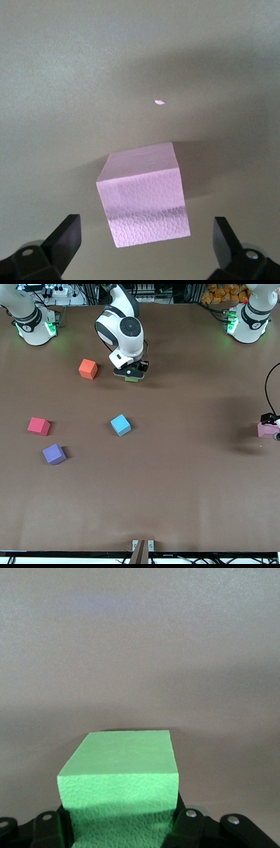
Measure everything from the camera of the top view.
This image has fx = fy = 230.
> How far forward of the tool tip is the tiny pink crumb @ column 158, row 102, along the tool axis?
49 mm.
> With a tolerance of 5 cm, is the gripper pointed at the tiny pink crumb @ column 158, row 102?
No.
